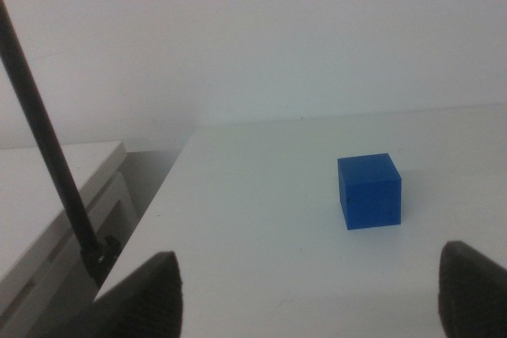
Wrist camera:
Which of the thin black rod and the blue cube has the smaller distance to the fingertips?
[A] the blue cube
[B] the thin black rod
A
